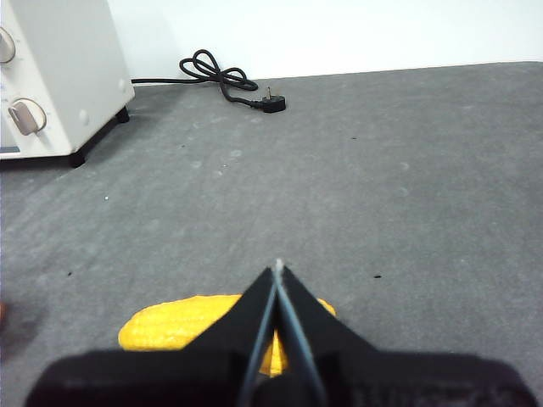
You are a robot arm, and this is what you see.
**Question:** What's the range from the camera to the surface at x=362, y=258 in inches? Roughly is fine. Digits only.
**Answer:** 12

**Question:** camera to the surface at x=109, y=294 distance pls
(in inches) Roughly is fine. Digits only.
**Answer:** 12

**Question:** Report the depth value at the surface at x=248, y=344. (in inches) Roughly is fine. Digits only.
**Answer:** 3

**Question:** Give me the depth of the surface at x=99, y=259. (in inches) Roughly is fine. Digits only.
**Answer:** 13

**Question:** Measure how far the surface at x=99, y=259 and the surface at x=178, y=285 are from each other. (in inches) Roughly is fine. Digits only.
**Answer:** 3

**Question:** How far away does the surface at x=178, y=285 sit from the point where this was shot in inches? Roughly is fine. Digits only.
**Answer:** 12

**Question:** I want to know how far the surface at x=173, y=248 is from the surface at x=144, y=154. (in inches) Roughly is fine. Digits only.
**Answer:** 8

